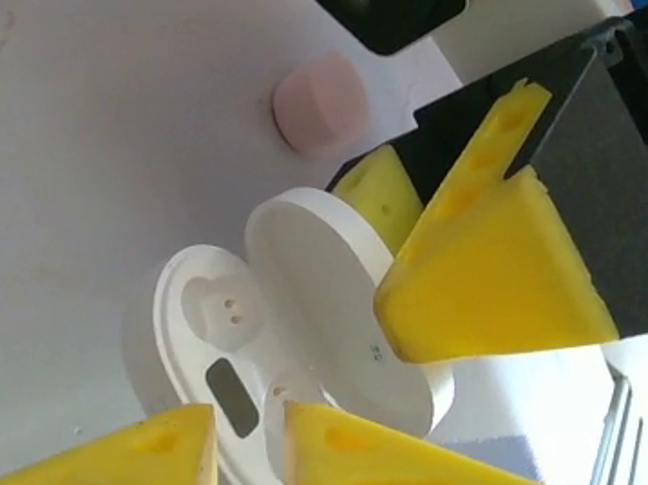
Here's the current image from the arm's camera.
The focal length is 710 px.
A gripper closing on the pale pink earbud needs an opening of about 4.0 cm.
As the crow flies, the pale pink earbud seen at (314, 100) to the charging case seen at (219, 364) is 18.4 cm.
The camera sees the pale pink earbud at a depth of 30.9 cm.
